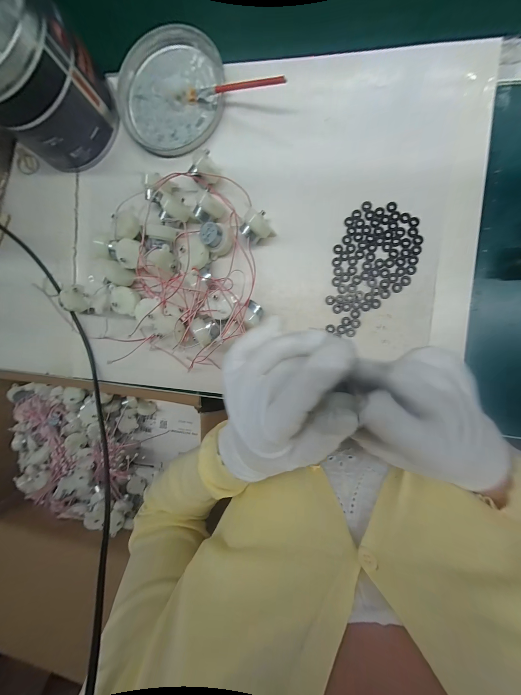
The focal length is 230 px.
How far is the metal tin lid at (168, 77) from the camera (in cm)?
27.1
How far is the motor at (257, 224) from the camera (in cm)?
25.1
